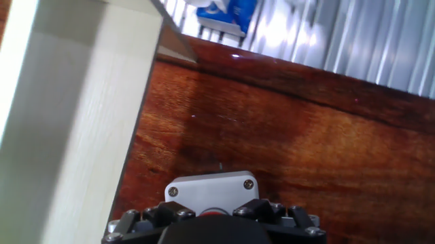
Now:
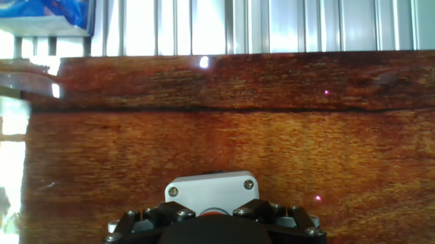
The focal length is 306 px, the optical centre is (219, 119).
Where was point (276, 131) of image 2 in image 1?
[336, 121]
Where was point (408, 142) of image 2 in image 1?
[408, 149]
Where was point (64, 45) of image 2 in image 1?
[228, 38]
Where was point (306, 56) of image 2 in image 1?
[365, 83]
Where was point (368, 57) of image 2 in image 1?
[401, 95]
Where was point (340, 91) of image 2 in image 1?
[378, 109]
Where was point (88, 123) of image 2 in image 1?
[231, 86]
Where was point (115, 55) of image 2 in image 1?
[255, 51]
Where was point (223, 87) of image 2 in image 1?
[313, 88]
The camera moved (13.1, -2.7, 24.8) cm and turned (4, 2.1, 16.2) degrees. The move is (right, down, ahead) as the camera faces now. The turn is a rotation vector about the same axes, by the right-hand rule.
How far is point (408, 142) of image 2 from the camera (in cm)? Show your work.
In image 1: (408, 149)
Lens distortion: small
Corrected for the turn = (408, 149) rotated by (-4, -2.1, -16.2) degrees = (397, 118)
Parallax in y = 118 - 142 = -24 px
Pixels from centre = 118 - 119 = -1 px
Depth = (focal length * move down - pixels from centre * move ahead) / parallax = (306 * (-2.7) - (-1) * 24.8) / (-24) = (-826.2 - (-24.8)) / (-24) = -801.4 / (-24) = 33.4 cm
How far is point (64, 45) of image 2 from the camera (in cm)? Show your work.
In image 1: (228, 38)
Lens distortion: small
Corrected for the turn = (228, 38) rotated by (-4, -2.1, -16.2) degrees = (197, 62)
Parallax in x = 197 - 64 = 133 px
Pixels from centre = 197 - 219 = -22 px
Depth = (focal length * move right - pixels from centre * move ahead) / parallax = (306 * 13.1 - (-22) * 24.8) / 133 = (4008.6 - (-545.6)) / 133 = 4554.2 / 133 = 34.2 cm
